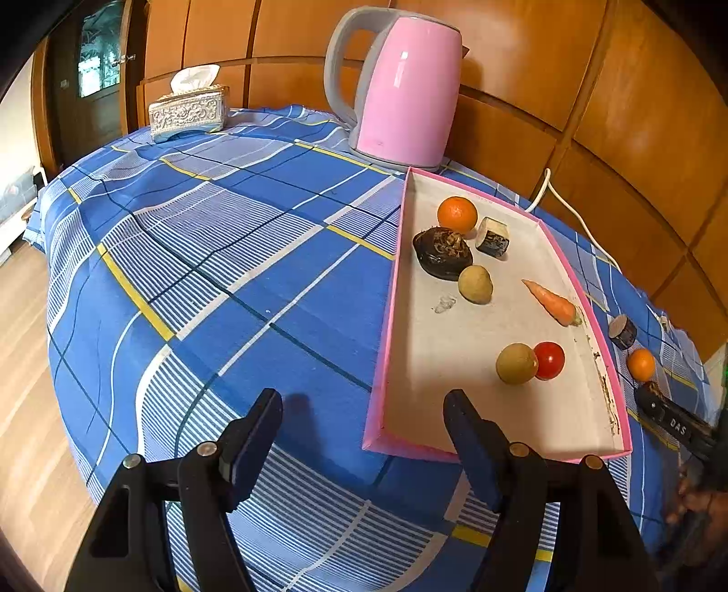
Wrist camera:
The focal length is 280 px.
Q1. Can you see whether the point at x=344, y=494 or the pink tray seen at x=391, y=318 is farther from the camera?
A: the pink tray seen at x=391, y=318 B: the point at x=344, y=494
A1. A

Q2. Work out how far the point at x=238, y=125 is from the camera's viewpoint.
A: 441 millimetres B: 892 millimetres
A2. A

Q3. Depth of the point at x=514, y=247 from the viewer?
A: 276 millimetres B: 496 millimetres
A3. A

